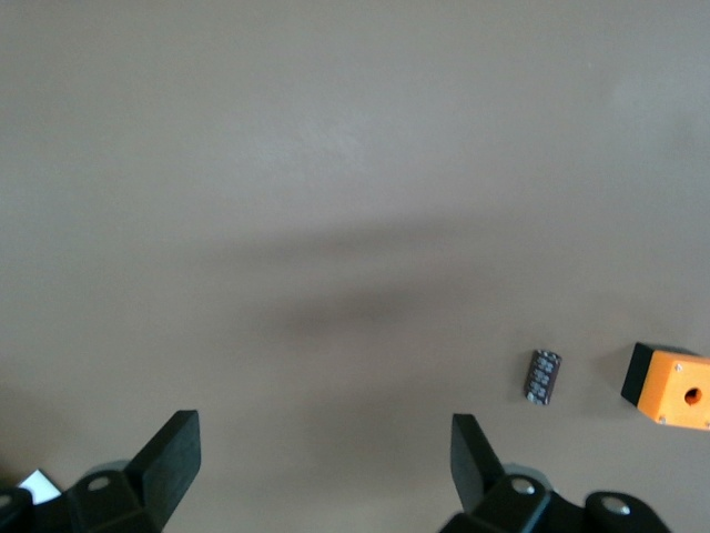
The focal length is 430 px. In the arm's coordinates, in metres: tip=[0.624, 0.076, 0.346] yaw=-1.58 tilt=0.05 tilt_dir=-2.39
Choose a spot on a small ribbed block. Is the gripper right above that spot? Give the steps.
Small ribbed block: pixel (543, 376)
Where the gripper would land: (335, 274)
Offset right in the picture: about 0.251 m
Offset up in the picture: about -0.131 m
Picture right, in the arm's axes = (cos(yaw), sin(yaw)) = (cos(-1.58), sin(-1.58)) = (-0.009, -1.000)
Picture up, in the arm's axes = (-sin(yaw), cos(yaw)) = (1.000, -0.009)
Move = offset right * picture right + offset up * picture up = 0.251 * (-0.009, -1.000) + (-0.131) * (1.000, -0.009) = (-0.133, -0.250) m
New position = tip + move = (0.624, 0.076) + (-0.133, -0.250) = (0.491, -0.174) m
Length of the move = sqrt((-0.133)^2 + (-0.250)^2) = 0.283 m
Lined up (within 0.02 m)? 0.283 >= 0.02, so no
